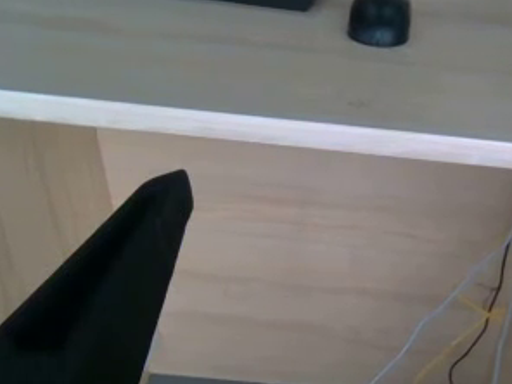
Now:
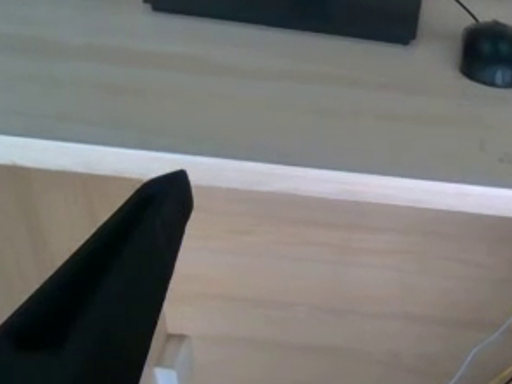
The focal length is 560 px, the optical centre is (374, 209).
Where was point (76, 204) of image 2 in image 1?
[25, 174]
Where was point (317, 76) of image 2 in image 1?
[204, 36]
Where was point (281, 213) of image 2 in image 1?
[233, 189]
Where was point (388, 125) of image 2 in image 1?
[256, 76]
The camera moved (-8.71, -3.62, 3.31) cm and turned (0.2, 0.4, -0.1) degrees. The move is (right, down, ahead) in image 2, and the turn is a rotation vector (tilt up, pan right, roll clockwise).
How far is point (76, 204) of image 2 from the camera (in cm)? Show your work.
In image 1: (25, 174)
Lens distortion: too large to triangulate
Depth ≈ 63.4 cm
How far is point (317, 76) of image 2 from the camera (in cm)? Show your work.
In image 1: (204, 36)
Lens distortion: small
Without the rotation = (204, 36) rotated by (-0.2, -0.4, 0.1) degrees = (200, 37)
Shift in x = 200 - 317 = -117 px
Pixels from centre = 200 - 374 = -174 px
Depth = (focal length · move right - pixels from centre · move ahead) / shift = (560 · (-8.71) - (-174) · 3.31) / (-117) = (-4877.6 - (-575.94)) / (-117) = -4301.66 / (-117) = 36.8 cm
